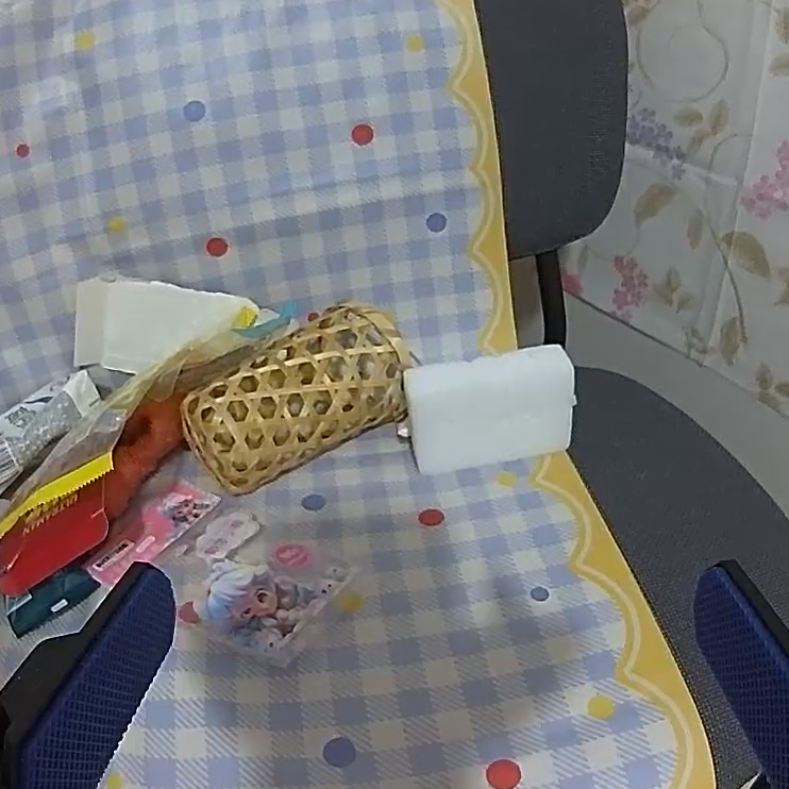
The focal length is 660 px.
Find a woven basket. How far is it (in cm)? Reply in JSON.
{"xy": [326, 381], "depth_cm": 39.4}
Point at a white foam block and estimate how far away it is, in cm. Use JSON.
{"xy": [491, 409], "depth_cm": 39.9}
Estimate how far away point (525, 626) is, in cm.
32.0
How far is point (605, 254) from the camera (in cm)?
65.7
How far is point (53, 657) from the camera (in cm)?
7.6
